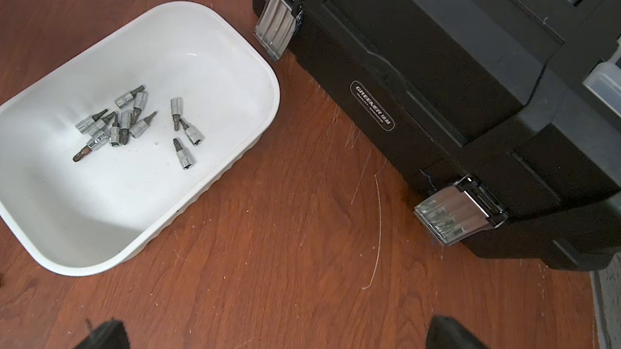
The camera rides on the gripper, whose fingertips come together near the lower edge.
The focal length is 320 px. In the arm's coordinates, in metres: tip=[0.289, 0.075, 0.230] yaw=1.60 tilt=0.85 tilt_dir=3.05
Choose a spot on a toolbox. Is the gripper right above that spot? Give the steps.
Toolbox: pixel (547, 91)
Spot straight below the gripper: (248, 309)
Offset right in the image: about 0.176 m
Offset up in the image: about 0.125 m
Image right, in the arm's axes = (cos(yaw), sin(yaw)) = (cos(1.60), sin(1.60)) = (-0.029, 1.000)
Image up, in the arm's axes = (-sin(yaw), cos(yaw)) = (-1.000, -0.029)
Move = offset right * image right + offset up * image up = 0.176 * (-0.029, 1.000) + 0.125 * (-1.000, -0.029) = (-0.130, 0.172) m
Target = tip + move = (0.289, 0.075) + (-0.130, 0.172) = (0.159, 0.247) m
Length of the move = sqrt((-0.130)^2 + 0.172^2) = 0.216 m
Lined up (within 0.02 m)? 0.216 >= 0.02, so no
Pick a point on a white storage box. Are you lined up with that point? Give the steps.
White storage box: pixel (84, 212)
Spot straight below the gripper: (248, 309)
Offset right in the image: about -0.161 m
Offset up in the image: about 0.079 m
Image right, in the arm's axes = (cos(yaw), sin(yaw)) = (cos(1.60), sin(1.60)) = (-0.029, 1.000)
Image up, in the arm's axes = (-sin(yaw), cos(yaw)) = (-1.000, -0.029)
Move = offset right * image right + offset up * image up = -0.161 * (-0.029, 1.000) + 0.079 * (-1.000, -0.029) = (-0.074, -0.163) m
Target = tip + move = (0.289, 0.075) + (-0.074, -0.163) = (0.215, -0.088) m
Length of the move = sqrt((-0.074)^2 + (-0.163)^2) = 0.179 m
Lined up (within 0.02 m)? 0.179 >= 0.02, so no
